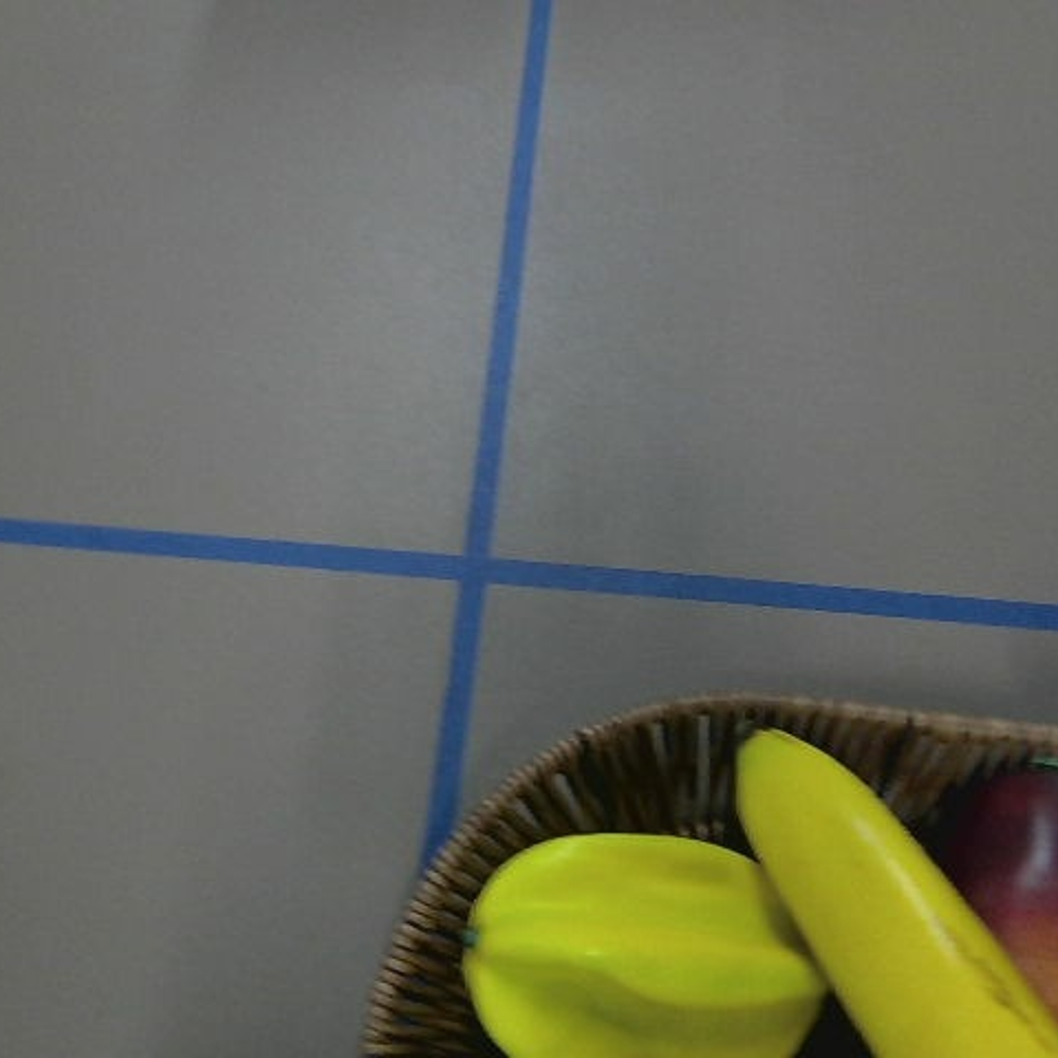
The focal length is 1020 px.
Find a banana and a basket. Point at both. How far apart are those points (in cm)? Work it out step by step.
Banana: at (926, 981), depth ≈ 23.7 cm
Basket: at (651, 770), depth ≈ 31.9 cm
Difference in the image plane ≈ 5.8 cm
Depth difference = 31.9 − 23.7 = 8.2 cm
Straight-line distance = √(difference in the image plane² + depth difference²) = √(5.8² + 8.2²) = 10.0 cm
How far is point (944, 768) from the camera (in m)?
0.313
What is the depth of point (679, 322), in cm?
42.6
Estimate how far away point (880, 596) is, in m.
0.381
